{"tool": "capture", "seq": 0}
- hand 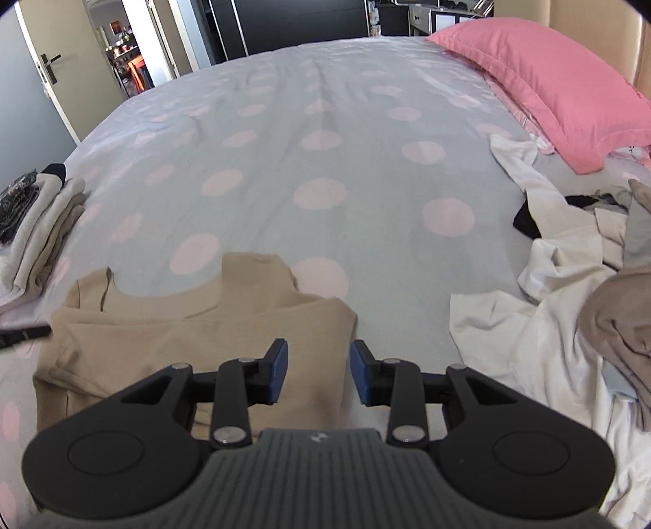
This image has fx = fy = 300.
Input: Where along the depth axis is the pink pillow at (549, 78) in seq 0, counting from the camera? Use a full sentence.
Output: The photo places the pink pillow at (549, 78) in seq 0 at a depth of 41.2 cm.
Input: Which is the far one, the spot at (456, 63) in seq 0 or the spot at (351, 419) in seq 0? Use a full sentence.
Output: Of the two, the spot at (456, 63) in seq 0 and the spot at (351, 419) in seq 0, the farther is the spot at (456, 63) in seq 0.
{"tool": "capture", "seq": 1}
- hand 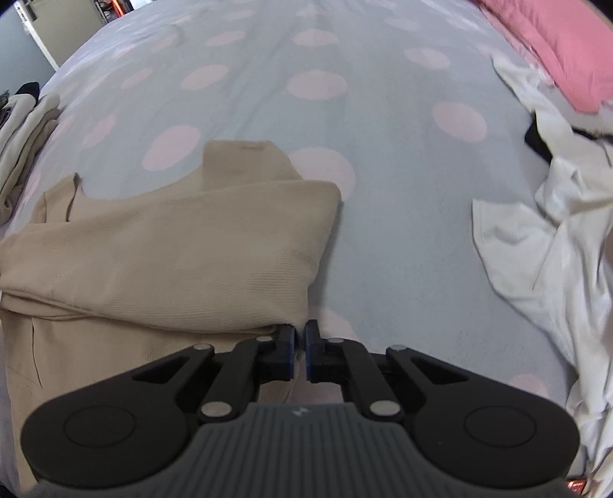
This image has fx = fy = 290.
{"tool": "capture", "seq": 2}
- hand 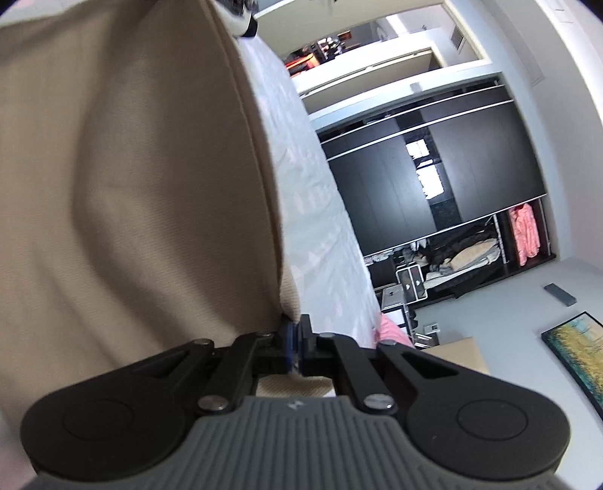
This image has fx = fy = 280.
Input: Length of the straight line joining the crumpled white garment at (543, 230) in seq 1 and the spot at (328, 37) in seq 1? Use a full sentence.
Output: distance from the crumpled white garment at (543, 230) in seq 1 to the spot at (328, 37) in seq 1 is roughly 40.5 cm
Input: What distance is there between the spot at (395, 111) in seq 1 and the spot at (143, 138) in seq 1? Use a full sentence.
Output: In the real scene, the spot at (395, 111) in seq 1 and the spot at (143, 138) in seq 1 are separated by 30.2 cm, point to point.
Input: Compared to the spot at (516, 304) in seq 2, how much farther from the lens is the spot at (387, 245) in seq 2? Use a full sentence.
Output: The spot at (387, 245) in seq 2 sits deeper in the scene than the spot at (516, 304) in seq 2, by 71.6 cm.
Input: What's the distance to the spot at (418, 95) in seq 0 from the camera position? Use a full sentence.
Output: The distance between the lens and the spot at (418, 95) in seq 0 is 58.2 cm.
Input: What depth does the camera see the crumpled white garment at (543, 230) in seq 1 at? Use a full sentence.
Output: The camera is separated from the crumpled white garment at (543, 230) in seq 1 by 18.4 cm.
